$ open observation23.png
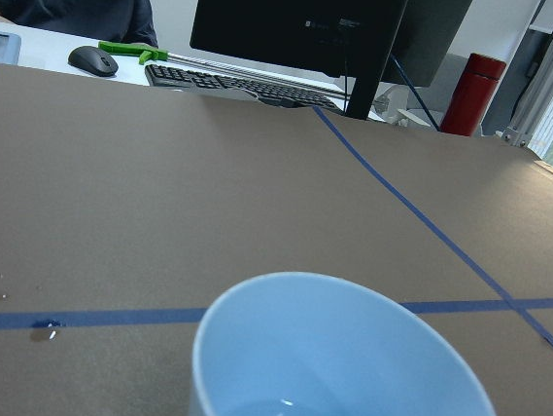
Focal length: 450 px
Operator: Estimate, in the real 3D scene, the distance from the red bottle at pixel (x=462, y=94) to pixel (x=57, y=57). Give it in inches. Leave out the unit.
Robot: 30.9
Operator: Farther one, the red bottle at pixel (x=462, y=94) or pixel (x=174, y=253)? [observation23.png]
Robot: red bottle at pixel (x=462, y=94)
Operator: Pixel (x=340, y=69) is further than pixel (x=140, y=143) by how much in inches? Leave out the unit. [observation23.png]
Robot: 15.2
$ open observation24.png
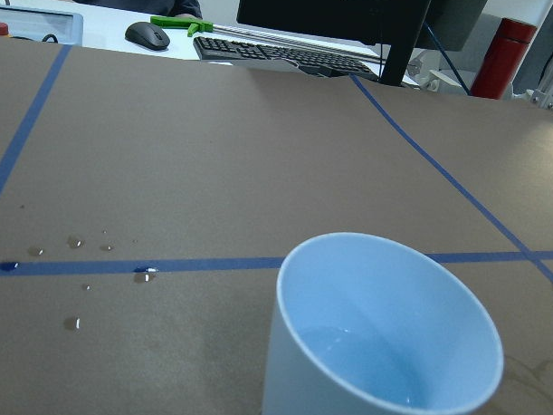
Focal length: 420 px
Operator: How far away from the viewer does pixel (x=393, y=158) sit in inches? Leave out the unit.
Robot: 17.4
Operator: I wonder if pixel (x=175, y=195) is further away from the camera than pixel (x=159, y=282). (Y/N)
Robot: Y
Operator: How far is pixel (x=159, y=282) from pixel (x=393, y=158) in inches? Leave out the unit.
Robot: 11.6
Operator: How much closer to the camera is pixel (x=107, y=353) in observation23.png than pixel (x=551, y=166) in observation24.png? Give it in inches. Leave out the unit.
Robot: 12.7
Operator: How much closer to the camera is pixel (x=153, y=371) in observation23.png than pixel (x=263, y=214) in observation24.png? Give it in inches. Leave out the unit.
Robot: 4.6
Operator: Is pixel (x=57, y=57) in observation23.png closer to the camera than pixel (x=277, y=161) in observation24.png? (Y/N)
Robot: N
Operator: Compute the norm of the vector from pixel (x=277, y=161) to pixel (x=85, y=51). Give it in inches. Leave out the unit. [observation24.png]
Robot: 12.3
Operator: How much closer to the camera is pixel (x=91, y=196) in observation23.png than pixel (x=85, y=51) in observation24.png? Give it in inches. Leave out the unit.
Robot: 8.3
